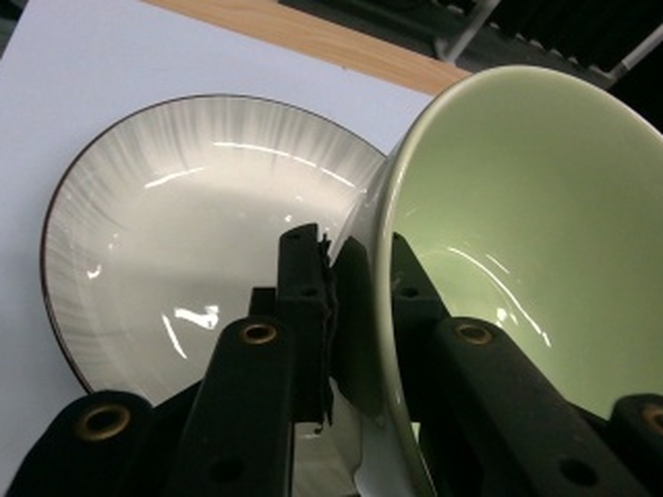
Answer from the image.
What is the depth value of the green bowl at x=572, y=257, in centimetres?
18.0 centimetres.
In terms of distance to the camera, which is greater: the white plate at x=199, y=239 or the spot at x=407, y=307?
The white plate at x=199, y=239.
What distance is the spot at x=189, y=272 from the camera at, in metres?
0.182 metres.
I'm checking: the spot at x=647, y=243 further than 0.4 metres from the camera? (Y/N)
N.
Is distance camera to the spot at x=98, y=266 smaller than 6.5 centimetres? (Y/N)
N.
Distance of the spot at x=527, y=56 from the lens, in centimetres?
221.2 centimetres.
